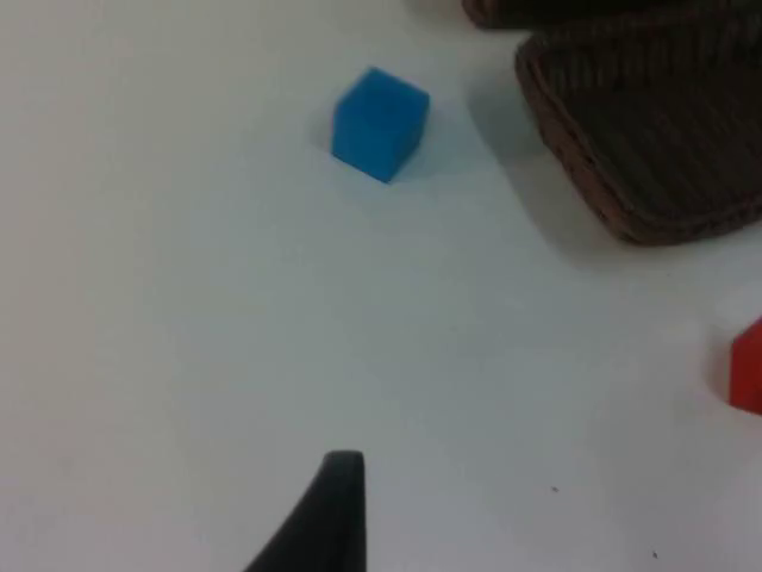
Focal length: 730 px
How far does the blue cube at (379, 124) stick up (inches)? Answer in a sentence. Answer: Its top is 1.9 inches up.
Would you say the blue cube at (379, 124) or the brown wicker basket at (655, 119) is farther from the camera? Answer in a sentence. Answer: My answer is the brown wicker basket.
